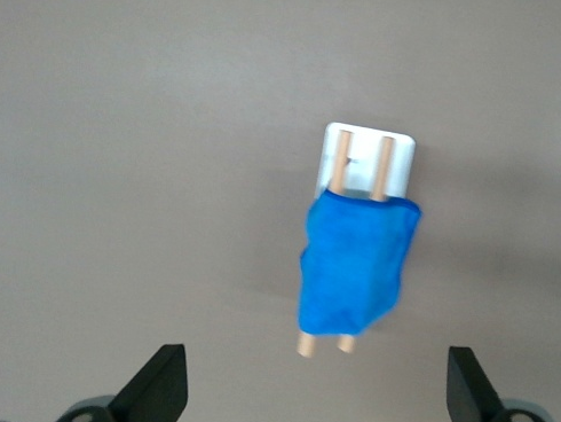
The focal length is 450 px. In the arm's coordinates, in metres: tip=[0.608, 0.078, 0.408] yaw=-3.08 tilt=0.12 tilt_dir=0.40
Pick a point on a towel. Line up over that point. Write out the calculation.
Towel: pixel (360, 237)
Where the gripper would land: (367, 230)
Gap right in the picture ~ -0.008 m
Gap up in the picture ~ -0.009 m
Picture right, in the arm's axes = (cos(yaw), sin(yaw)) = (cos(-3.08), sin(-3.08)) = (-0.998, -0.062)
Picture up, in the arm's axes = (-sin(yaw), cos(yaw)) = (0.062, -0.998)
Move = gap right * picture right + gap up * picture up = -0.008 * (-0.998, -0.062) + (-0.009) * (0.062, -0.998) = (0.007, 0.009) m
Target = tip + move = (0.608, 0.078) + (0.007, 0.009) = (0.615, 0.087) m
Length of the move = sqrt(0.007**2 + 0.009**2) = 0.011 m
Lined up already (within 0.02 m)? 0.011 < 0.02, so yes
